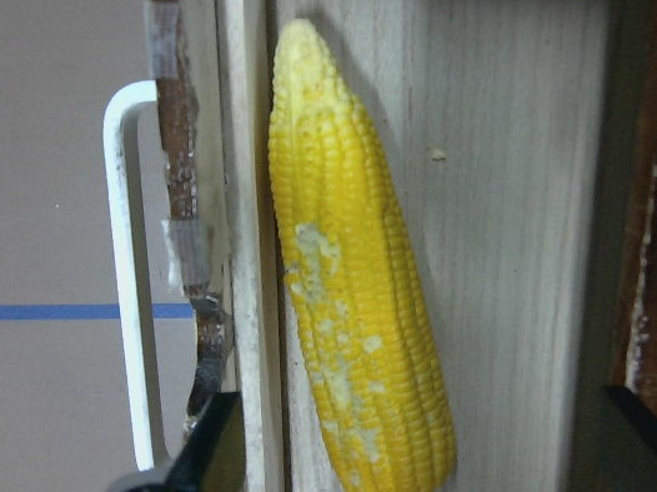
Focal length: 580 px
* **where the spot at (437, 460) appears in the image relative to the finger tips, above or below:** Below.
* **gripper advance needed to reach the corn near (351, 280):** 2.5 centimeters.
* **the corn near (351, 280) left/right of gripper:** Left.
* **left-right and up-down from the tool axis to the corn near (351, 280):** 1.9 centimeters to the left and 2.8 centimeters up.
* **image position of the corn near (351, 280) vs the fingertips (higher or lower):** Higher.
